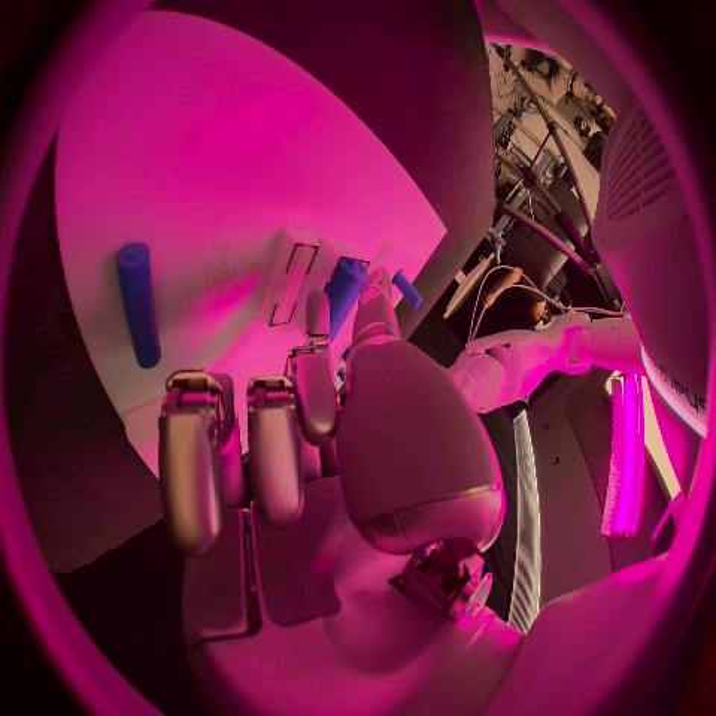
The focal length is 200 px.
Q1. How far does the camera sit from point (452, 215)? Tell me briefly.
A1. The camera sees point (452, 215) at a depth of 25.8 centimetres.

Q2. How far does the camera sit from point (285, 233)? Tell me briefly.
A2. The camera sees point (285, 233) at a depth of 10.2 centimetres.

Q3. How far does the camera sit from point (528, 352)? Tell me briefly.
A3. The camera sees point (528, 352) at a depth of 30.0 centimetres.

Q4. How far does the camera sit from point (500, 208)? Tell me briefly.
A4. The camera sees point (500, 208) at a depth of 46.0 centimetres.

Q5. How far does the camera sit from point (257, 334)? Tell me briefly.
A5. The camera sees point (257, 334) at a depth of 14.5 centimetres.

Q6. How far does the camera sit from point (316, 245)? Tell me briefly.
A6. The camera sees point (316, 245) at a depth of 11.1 centimetres.

